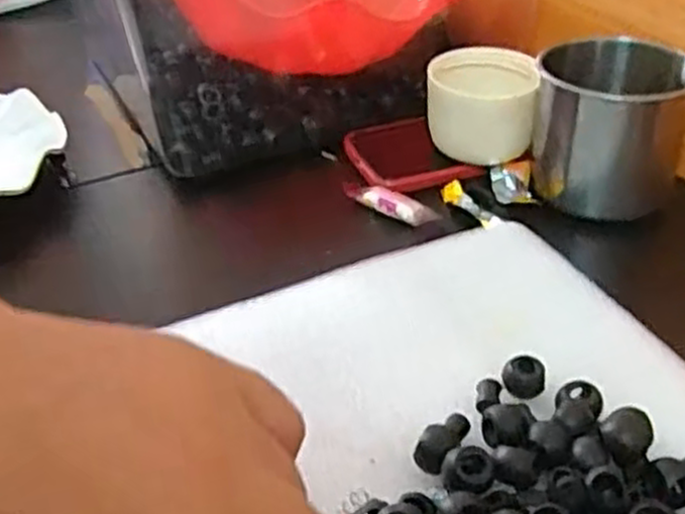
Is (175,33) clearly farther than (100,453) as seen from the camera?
Yes

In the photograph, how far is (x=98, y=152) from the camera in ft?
1.725

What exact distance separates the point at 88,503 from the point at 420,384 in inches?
7.69

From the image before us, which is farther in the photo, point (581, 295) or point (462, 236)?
point (462, 236)

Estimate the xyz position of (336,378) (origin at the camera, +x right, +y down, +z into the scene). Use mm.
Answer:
(-2, 51, 334)

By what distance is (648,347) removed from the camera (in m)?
0.341

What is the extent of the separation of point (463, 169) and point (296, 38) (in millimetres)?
160

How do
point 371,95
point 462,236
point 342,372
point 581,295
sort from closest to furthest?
point 342,372 < point 581,295 < point 462,236 < point 371,95

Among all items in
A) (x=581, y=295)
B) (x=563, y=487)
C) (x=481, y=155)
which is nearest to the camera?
(x=563, y=487)

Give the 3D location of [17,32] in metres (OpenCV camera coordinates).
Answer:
(-0.282, -0.194, 0.708)

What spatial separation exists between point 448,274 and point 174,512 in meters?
0.253

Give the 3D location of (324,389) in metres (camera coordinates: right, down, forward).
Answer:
(-0.007, 0.055, 0.328)

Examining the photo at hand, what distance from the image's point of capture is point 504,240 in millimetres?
414

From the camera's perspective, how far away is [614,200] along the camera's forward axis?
17.19 inches

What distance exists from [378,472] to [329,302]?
0.099 m

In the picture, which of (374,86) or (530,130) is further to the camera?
(374,86)

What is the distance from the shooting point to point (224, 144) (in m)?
0.488

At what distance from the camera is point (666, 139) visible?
0.417 metres

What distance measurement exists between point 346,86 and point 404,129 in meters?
0.063

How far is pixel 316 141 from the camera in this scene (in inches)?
19.66

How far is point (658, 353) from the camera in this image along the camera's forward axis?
33.9 cm

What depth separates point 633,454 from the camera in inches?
10.89

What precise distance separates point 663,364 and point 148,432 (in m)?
0.245
